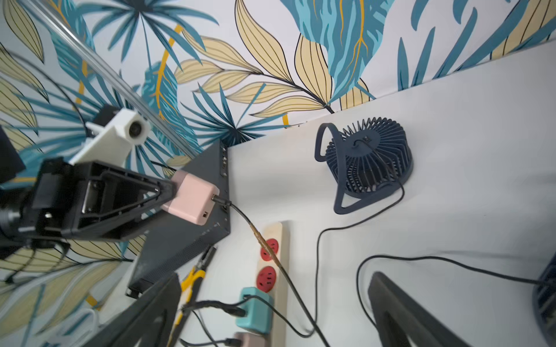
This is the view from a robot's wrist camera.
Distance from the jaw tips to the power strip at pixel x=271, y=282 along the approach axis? 13.2 centimeters
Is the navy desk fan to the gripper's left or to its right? Right
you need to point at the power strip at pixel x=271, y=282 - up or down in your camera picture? Down
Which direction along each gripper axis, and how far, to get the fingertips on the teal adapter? 2.2 centimeters to the left, then 17.0 centimeters down, then 7.1 centimeters forward
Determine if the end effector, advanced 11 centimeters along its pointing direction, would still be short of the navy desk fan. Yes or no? Yes
